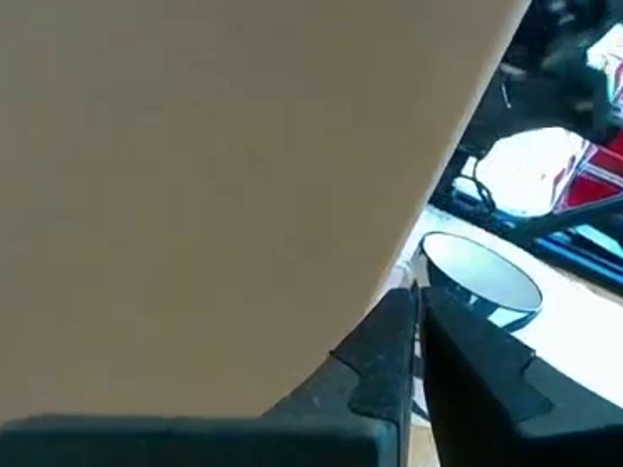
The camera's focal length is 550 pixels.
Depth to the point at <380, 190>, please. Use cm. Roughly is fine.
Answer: It's roughly 15 centimetres from the lens.
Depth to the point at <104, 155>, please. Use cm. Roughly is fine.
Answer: It's roughly 16 centimetres from the lens.
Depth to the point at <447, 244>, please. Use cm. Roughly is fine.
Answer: It's roughly 33 centimetres from the lens.
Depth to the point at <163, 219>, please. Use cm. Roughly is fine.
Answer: It's roughly 16 centimetres from the lens.
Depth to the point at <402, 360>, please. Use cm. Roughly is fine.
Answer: It's roughly 7 centimetres from the lens.
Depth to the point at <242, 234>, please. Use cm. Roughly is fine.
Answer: It's roughly 16 centimetres from the lens.
